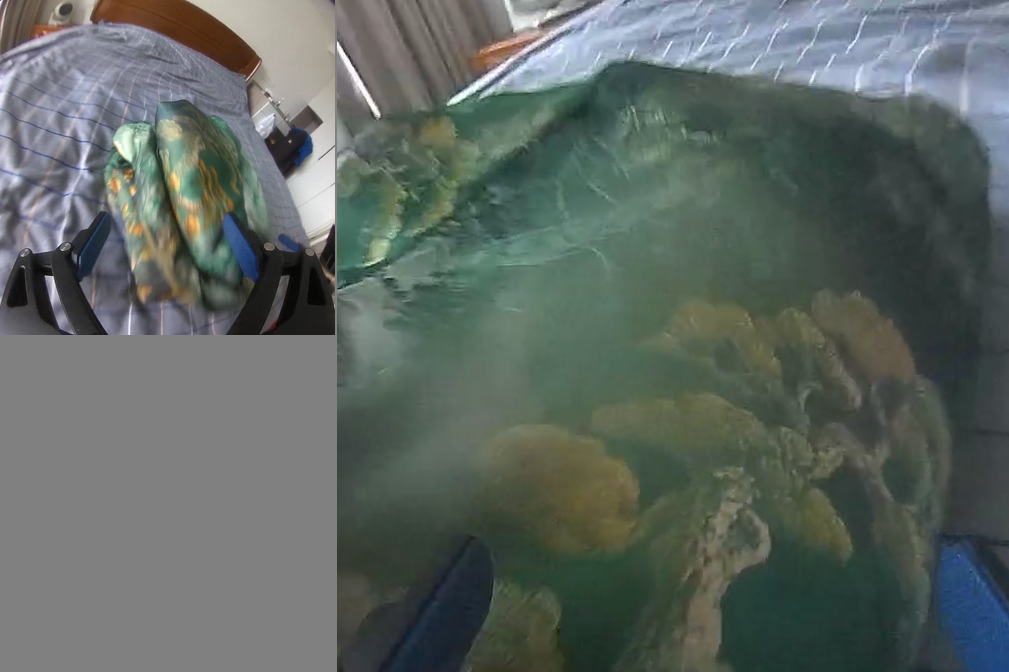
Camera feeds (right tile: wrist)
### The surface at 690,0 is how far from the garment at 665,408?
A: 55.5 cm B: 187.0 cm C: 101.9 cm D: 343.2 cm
C: 101.9 cm

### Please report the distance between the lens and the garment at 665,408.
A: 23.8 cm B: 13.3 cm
B: 13.3 cm

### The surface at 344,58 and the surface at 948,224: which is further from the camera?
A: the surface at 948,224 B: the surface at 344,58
B: the surface at 344,58

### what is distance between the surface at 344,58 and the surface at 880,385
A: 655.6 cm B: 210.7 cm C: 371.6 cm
B: 210.7 cm

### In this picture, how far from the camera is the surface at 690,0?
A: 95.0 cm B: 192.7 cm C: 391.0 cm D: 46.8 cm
A: 95.0 cm

